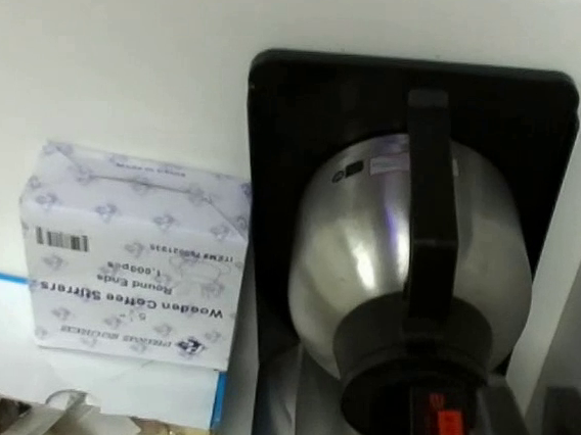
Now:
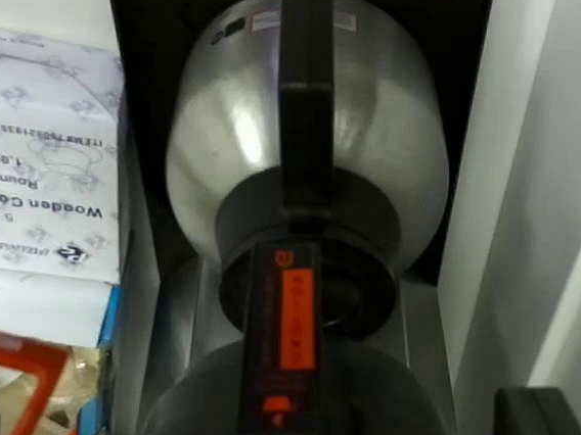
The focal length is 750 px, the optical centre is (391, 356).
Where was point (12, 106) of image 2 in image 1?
[162, 230]
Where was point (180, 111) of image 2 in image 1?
[305, 239]
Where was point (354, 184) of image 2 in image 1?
[458, 308]
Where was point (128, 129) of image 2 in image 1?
[250, 244]
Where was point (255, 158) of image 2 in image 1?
[372, 285]
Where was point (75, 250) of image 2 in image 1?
[193, 343]
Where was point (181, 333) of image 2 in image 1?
[281, 417]
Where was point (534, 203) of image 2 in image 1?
out of view
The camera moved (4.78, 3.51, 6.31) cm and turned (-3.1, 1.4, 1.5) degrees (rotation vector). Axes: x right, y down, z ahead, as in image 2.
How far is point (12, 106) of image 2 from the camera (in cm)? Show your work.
Same point in image 1: (162, 230)
Lens distortion: small
With the camera's turn undone = (162, 230) rotated by (3.1, -1.4, -1.5) degrees = (135, 193)
Shift in x = 135 − 12 = 123 px
Pixels from centre = 135 − 391 = -256 px
Depth = (focal length × move right − pixels from centre × move ahead) / shift = (750 × 4.78 − (-256) × 6.31) / 123 = (3585 − (-1615.36)) / 123 = 5200.36 / 123 = 42.3 cm
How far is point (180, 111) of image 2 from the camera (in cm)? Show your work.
Same point in image 1: (305, 239)
Lens distortion: small
With the camera's turn undone = (305, 239) rotated by (3.1, -1.4, -1.5) degrees = (282, 199)
Shift in x = 282 − 180 = 102 px
Pixels from centre = 282 − 391 = -109 px
Depth = (focal length × move right − pixels from centre × move ahead) / shift = (750 × 4.78 − (-109) × 6.31) / 102 = (3585 − (-687.79)) / 102 = 4272.79 / 102 = 41.9 cm
